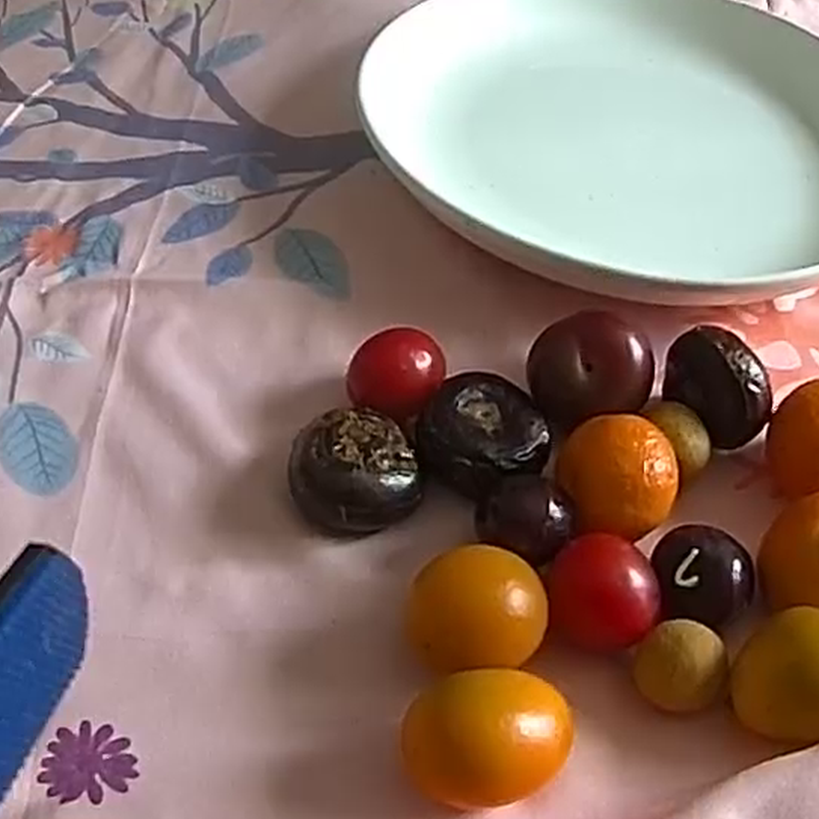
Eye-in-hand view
Checking the white plate against the dark plum at x=353, y=468, the one with less depth is the dark plum.
Width-wise, the dark plum at x=353, y=468 comes in at 3.8 cm.
The small red fruit at x=605, y=590 is at a depth of 23.1 cm.
